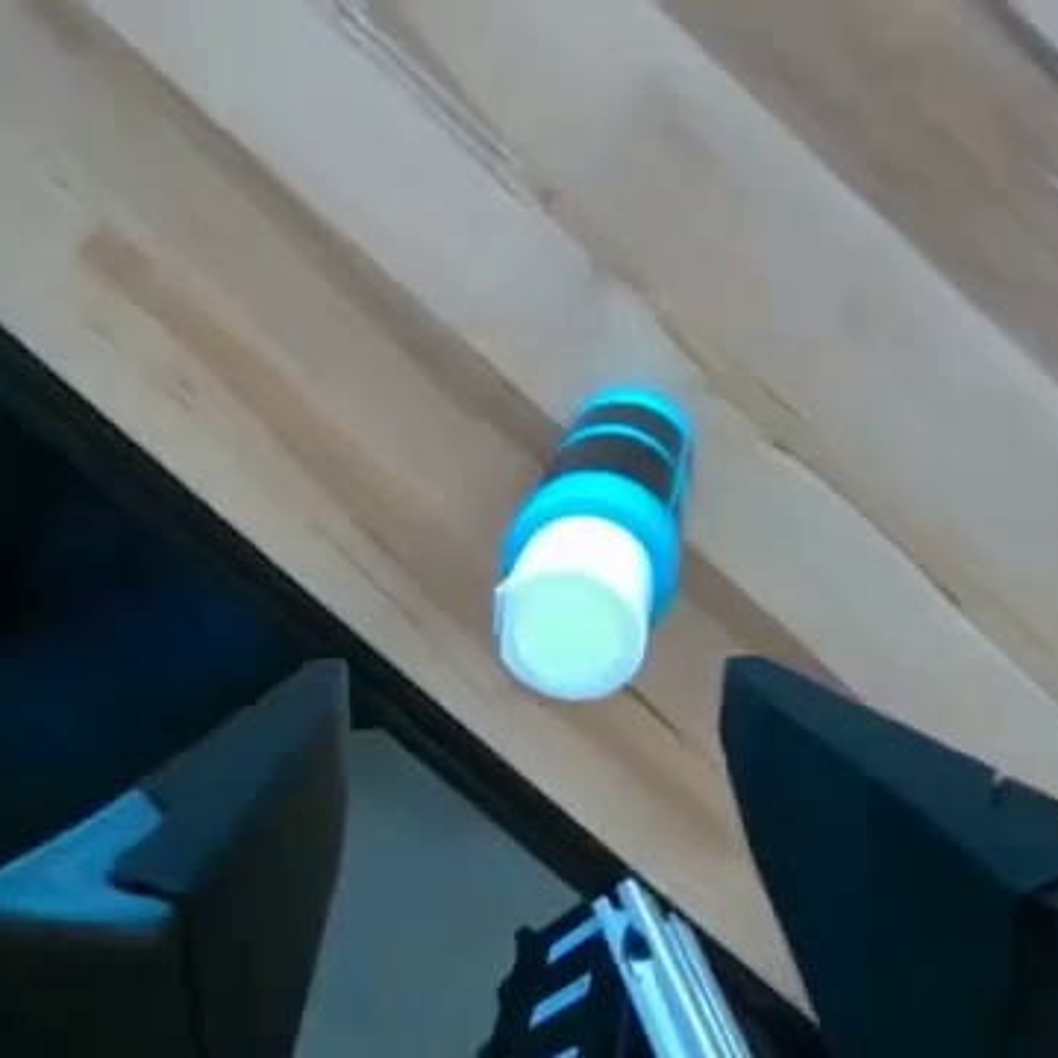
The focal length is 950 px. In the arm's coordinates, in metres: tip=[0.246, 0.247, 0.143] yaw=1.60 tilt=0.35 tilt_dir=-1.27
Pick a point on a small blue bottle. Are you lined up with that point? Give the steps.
Small blue bottle: at (592, 551)
Where the gripper would land: (705, 359)
Error right in the image ≈ -0.008 m
Error up in the image ≈ -0.011 m
Image right, in the arm's axes = (cos(yaw), sin(yaw)) = (cos(1.60), sin(1.60)) = (-0.029, 1.000)
Image up, in the arm's axes = (-sin(yaw), cos(yaw)) = (-1.000, -0.029)
Move = error right * image right + error up * image up = -0.008 * (-0.029, 1.000) + (-0.011) * (-1.000, -0.029) = (0.011, -0.008) m
New position = tip + move = (0.246, 0.247) + (0.011, -0.008) = (0.257, 0.239) m
Length of the move = sqrt(0.011^2 + (-0.008)^2) = 0.014 m
Lined up (within 0.02 m)? 0.014 < 0.02, so yes
